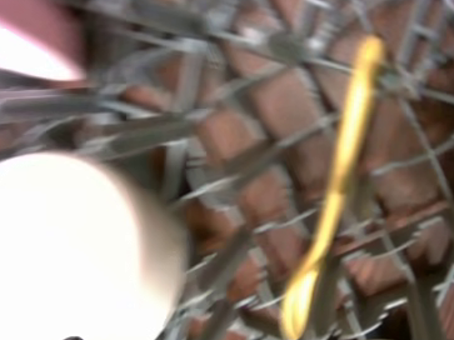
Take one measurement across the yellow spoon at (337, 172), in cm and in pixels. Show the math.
Actual span ≈ 17.4 cm
Edges: (287, 339), (378, 39)
Span in the image = sqrt((378 - 287)^2 + (339 - 39)^2) = 313 px
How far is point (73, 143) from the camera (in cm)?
26.2
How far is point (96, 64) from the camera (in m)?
0.239
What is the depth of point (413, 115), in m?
0.221
